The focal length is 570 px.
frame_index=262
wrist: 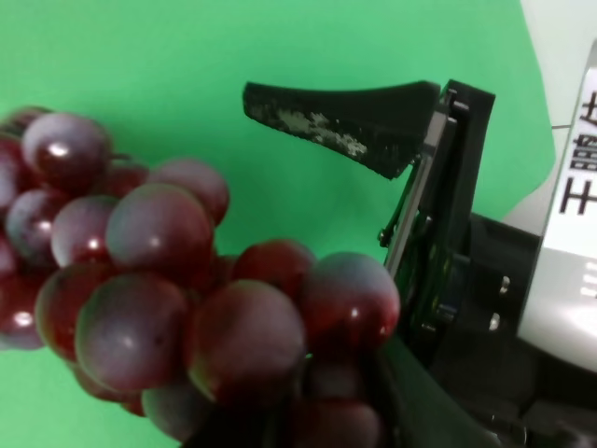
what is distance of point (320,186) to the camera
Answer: approx. 47.5 cm
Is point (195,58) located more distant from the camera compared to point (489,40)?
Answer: no
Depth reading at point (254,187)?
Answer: approx. 43.5 cm
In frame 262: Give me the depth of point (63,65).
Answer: approx. 34.9 cm
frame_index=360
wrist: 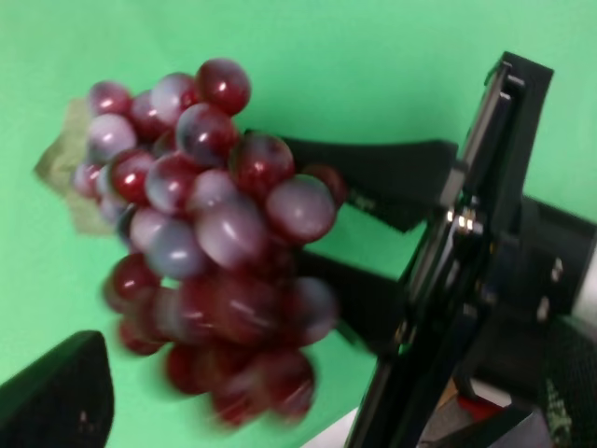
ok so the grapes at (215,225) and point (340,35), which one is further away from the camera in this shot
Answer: point (340,35)
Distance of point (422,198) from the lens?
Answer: approx. 18.4 cm
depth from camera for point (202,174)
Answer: approx. 15.3 cm
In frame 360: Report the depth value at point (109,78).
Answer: approx. 36.7 cm
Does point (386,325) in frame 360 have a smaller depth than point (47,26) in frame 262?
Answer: yes
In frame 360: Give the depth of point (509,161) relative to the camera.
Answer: approx. 18.1 cm
